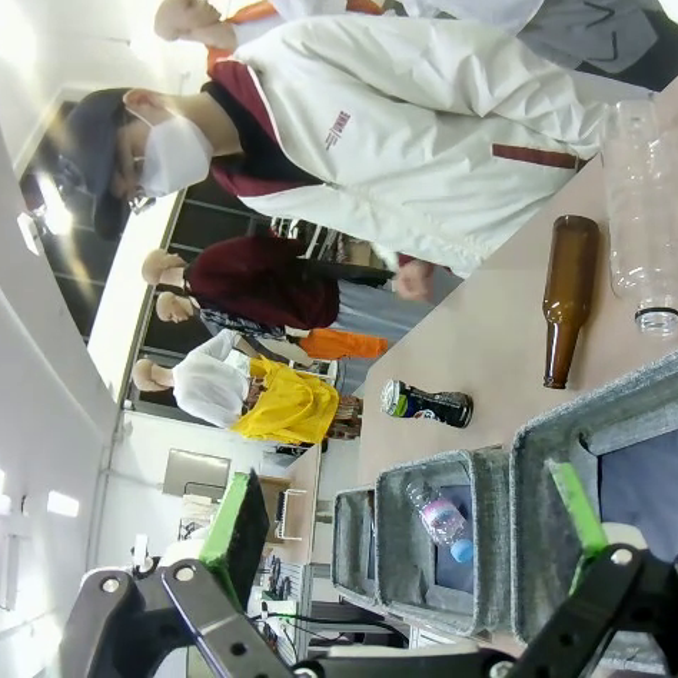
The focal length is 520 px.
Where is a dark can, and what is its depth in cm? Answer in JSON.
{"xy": [402, 399], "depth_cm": 75.1}
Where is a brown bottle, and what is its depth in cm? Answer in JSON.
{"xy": [570, 273], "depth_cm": 54.8}
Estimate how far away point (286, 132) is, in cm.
67.5
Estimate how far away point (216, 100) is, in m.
0.698
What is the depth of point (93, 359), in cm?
441.1
